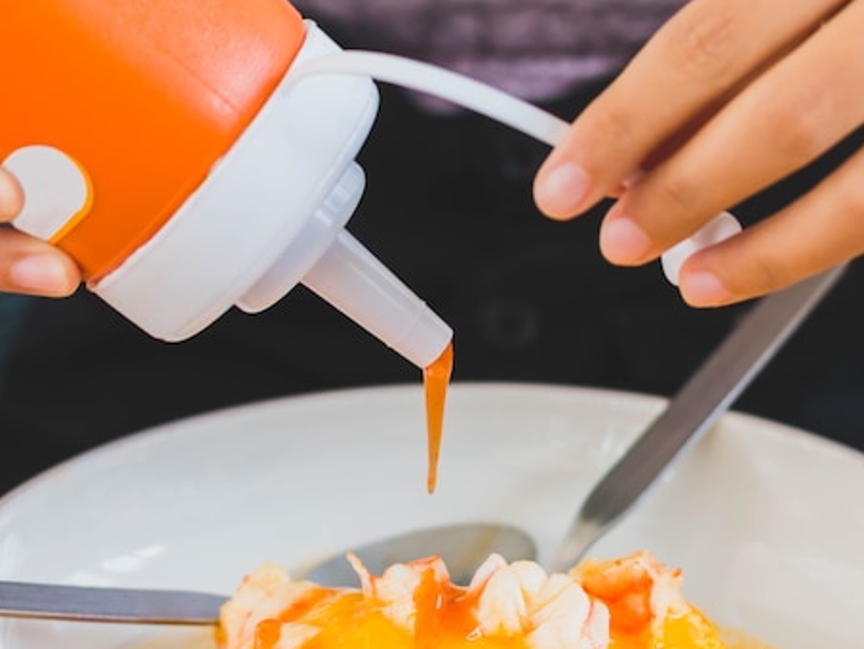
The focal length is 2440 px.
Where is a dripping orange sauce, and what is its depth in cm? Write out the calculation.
Position in the image: (436, 410)
Edges: (429, 491), (448, 345)
Size in pixels = sqrt((448 - 429)**2 + (491 - 345)**2) = 147 px
Physical size ~ 3.2 cm
Depth = focal length * physical size / size in pixels = 2440 * 3.2 / 147 = 53.1 cm
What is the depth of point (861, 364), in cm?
78.3
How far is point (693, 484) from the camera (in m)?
0.627
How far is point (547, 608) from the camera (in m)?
0.496
